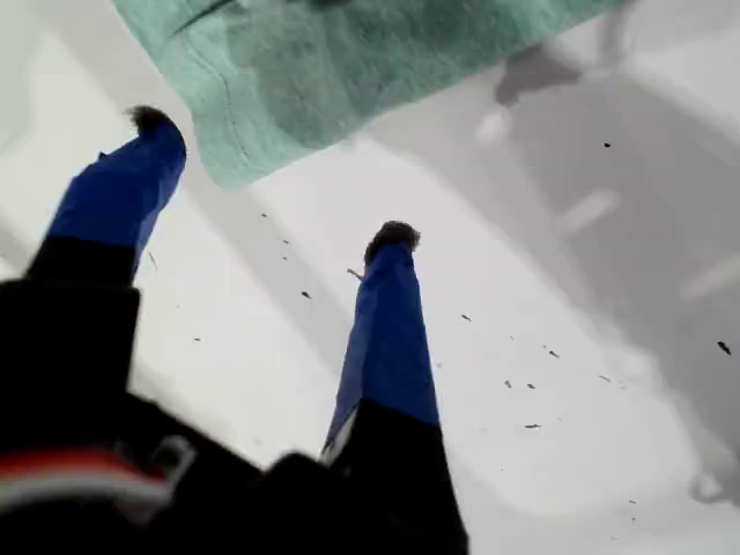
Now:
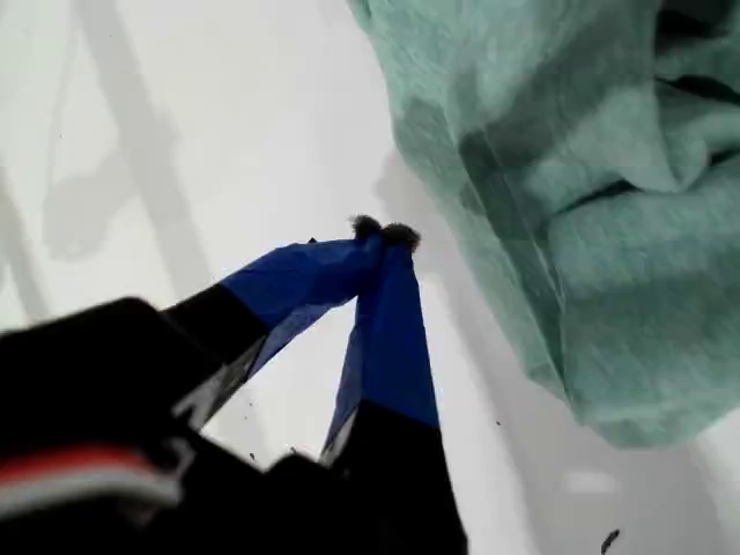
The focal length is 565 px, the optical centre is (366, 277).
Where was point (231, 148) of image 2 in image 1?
out of view
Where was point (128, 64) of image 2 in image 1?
out of view
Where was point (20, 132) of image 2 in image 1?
out of view
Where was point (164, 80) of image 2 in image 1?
out of view
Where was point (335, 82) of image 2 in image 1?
out of view
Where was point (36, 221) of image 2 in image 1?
out of view
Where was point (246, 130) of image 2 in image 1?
out of view
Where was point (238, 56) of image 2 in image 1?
out of view
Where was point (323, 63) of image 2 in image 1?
out of view
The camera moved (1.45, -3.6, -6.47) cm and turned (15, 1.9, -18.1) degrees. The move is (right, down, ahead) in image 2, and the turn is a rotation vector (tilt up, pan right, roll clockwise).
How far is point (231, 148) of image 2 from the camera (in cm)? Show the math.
Same point in image 1: out of view, so can't triangulate
Estimated depth ≈ 24.9 cm
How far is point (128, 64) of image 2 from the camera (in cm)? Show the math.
Same point in image 1: out of view, so can't triangulate
Estimated depth ≈ 26.8 cm
